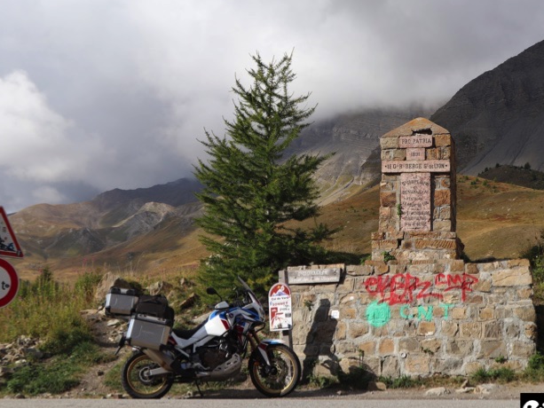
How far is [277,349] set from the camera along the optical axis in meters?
8.53

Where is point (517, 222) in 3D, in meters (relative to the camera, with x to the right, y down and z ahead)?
(12.87, 0.95, 31.22)

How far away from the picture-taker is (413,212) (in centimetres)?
1148

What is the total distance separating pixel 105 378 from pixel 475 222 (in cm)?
2485

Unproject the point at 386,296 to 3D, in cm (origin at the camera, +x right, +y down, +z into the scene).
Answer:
(186, 151, 976)

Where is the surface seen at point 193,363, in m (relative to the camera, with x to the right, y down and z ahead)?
(-1.07, 2.18, 8.32)

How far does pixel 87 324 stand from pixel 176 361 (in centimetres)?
472

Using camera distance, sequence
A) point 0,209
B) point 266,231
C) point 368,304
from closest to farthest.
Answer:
1. point 0,209
2. point 368,304
3. point 266,231

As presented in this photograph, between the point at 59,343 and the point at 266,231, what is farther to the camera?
the point at 266,231

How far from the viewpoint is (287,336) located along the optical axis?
9.62 meters

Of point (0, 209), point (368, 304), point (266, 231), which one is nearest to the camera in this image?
point (0, 209)

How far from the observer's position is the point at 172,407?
6.43 meters

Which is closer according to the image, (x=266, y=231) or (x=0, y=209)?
(x=0, y=209)

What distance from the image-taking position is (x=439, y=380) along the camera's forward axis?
9.24 meters

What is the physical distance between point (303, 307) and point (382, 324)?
4.36 feet

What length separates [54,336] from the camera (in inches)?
450

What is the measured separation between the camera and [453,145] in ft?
38.7

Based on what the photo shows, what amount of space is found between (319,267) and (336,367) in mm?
1640

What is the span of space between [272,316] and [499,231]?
15743 millimetres

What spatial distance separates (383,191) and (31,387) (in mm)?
7010

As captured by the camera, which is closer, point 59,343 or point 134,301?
point 134,301

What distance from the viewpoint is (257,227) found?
14.1 meters

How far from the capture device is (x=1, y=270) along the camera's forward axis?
7.90m
